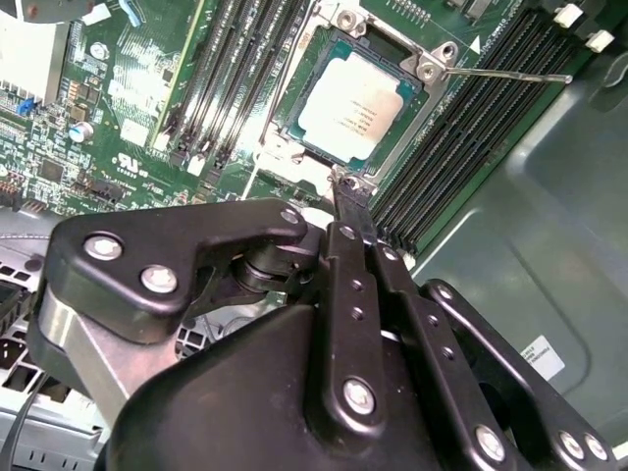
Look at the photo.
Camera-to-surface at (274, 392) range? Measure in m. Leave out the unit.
0.065
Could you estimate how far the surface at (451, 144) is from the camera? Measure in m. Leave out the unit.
0.212
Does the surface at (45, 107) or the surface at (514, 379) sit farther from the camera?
surface at (45, 107)
